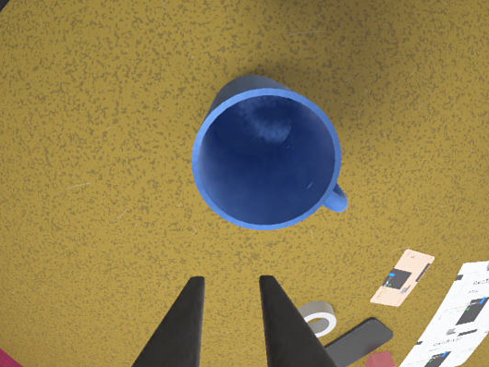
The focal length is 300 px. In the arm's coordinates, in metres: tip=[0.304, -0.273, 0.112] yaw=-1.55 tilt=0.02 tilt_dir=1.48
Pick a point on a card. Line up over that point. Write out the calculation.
Card: pixel (402, 278)
Going straight down, the gripper lands at: (233, 141)
Offset right in the image ~ 0.207 m
Offset up in the image ~ -0.165 m
Image right, in the arm's axes = (cos(yaw), sin(yaw)) = (cos(-1.55), sin(-1.55)) = (0.021, -1.000)
Image up, in the arm's axes = (-sin(yaw), cos(yaw)) = (1.000, 0.021)
Move = offset right * image right + offset up * image up = 0.207 * (0.021, -1.000) + (-0.165) * (1.000, 0.021) = (-0.161, -0.210) m
New position = tip + move = (0.304, -0.273) + (-0.161, -0.210) = (0.143, -0.483) m
Length of the move = sqrt((-0.161)**2 + (-0.210)**2) = 0.265 m
Already lined up (within 0.02 m)? 0.265 >= 0.02, so no
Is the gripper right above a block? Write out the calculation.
Block: pixel (379, 365)
Going straight down, the gripper lands at: (233, 141)
Offset right in the image ~ 0.219 m
Offset up in the image ~ -0.328 m
Image right, in the arm's axes = (cos(yaw), sin(yaw)) = (cos(-1.55), sin(-1.55)) = (0.021, -1.000)
Image up, in the arm's axes = (-sin(yaw), cos(yaw)) = (1.000, 0.021)
Move = offset right * image right + offset up * image up = 0.219 * (0.021, -1.000) + (-0.328) * (1.000, 0.021) = (-0.323, -0.226) m
New position = tip + move = (0.304, -0.273) + (-0.323, -0.226) = (-0.019, -0.499) m
Length of the move = sqrt((-0.323)**2 + (-0.226)**2) = 0.394 m
Lined up (within 0.02 m)? 0.394 >= 0.02, so no
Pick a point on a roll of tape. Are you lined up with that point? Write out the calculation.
Roll of tape: pixel (316, 311)
Going straight down, the gripper lands at: (233, 141)
Offset right in the image ~ 0.093 m
Offset up in the image ~ -0.192 m
Image right, in the arm's axes = (cos(yaw), sin(yaw)) = (cos(-1.55), sin(-1.55)) = (0.021, -1.000)
Image up, in the arm's axes = (-sin(yaw), cos(yaw)) = (1.000, 0.021)
Move = offset right * image right + offset up * image up = 0.093 * (0.021, -1.000) + (-0.192) * (1.000, 0.021) = (-0.190, -0.097) m
New position = tip + move = (0.304, -0.273) + (-0.190, -0.097) = (0.114, -0.370) m
Length of the move = sqrt((-0.190)**2 + (-0.097)**2) = 0.213 m
Lined up (within 0.02 m)? 0.213 >= 0.02, so no
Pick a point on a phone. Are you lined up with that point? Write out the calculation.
Phone: pixel (359, 342)
Going straight down, the gripper lands at: (233, 141)
Offset right in the image ~ 0.174 m
Offset up in the image ~ -0.279 m
Image right, in the arm's axes = (cos(yaw), sin(yaw)) = (cos(-1.55), sin(-1.55)) = (0.021, -1.000)
Image up, in the arm's axes = (-sin(yaw), cos(yaw)) = (1.000, 0.021)
Move = offset right * image right + offset up * image up = 0.174 * (0.021, -1.000) + (-0.279) * (1.000, 0.021) = (-0.275, -0.180) m
New position = tip + move = (0.304, -0.273) + (-0.275, -0.180) = (0.029, -0.453) m
Length of the move = sqrt((-0.275)**2 + (-0.180)**2) = 0.329 m
Lined up (within 0.02 m)? 0.329 >= 0.02, so no
